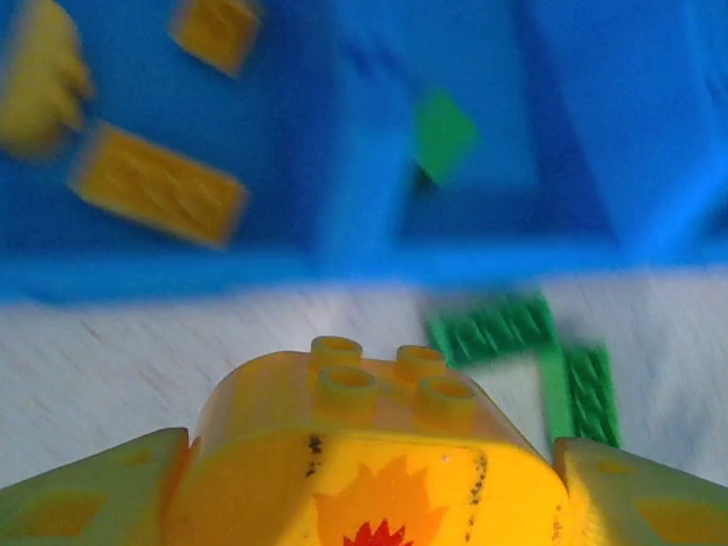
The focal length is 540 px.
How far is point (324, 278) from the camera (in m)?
0.214
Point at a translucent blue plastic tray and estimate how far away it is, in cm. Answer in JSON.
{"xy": [584, 55], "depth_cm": 27.2}
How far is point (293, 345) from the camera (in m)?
0.261
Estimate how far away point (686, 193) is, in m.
0.225
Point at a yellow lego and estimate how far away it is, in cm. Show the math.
Position in the image: (135, 179)
Edge pixels: (86, 158), (236, 221)
Size in pixels = sqrt((236 - 86)**2 + (221 - 158)**2) = 163 px
Actual size ~ 6.6 cm
Depth = focal length * actual size / size in pixels = 540 * 6.6 / 163 = 21.9 cm
